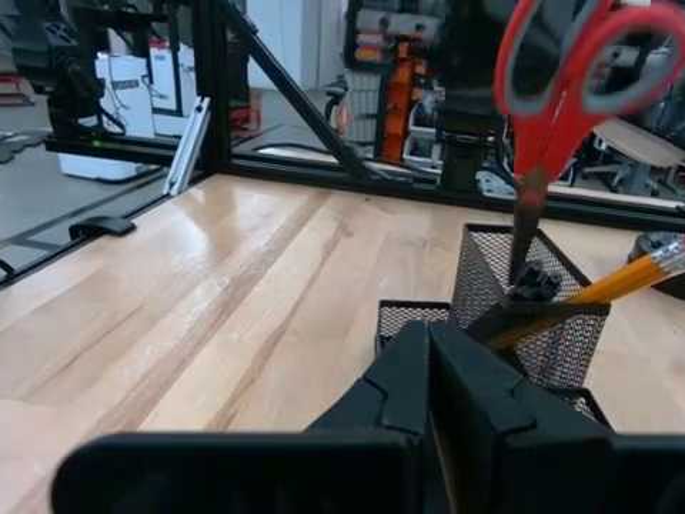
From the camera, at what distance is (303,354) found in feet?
1.07

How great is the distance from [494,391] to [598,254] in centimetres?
51.0

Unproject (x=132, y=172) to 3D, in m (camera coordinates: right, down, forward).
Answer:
(-1.376, -0.559, 3.176)

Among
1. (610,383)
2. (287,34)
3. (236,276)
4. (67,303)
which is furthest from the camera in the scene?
(287,34)

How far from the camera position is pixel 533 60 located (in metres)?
0.20

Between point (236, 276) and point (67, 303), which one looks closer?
point (67, 303)

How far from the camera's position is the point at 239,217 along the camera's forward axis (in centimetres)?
54.3

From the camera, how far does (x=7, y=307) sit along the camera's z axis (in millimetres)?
364

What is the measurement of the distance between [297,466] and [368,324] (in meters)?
0.33

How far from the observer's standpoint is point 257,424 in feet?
0.88

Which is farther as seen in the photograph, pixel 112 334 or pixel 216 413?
pixel 112 334

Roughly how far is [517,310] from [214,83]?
561 millimetres

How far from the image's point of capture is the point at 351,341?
342 mm

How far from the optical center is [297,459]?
3.5 centimetres

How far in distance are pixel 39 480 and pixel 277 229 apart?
32.7 centimetres

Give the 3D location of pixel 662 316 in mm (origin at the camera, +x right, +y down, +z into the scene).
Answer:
(289, 53, 394)

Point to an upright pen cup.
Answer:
(527, 291)

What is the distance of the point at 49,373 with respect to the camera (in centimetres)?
30.1
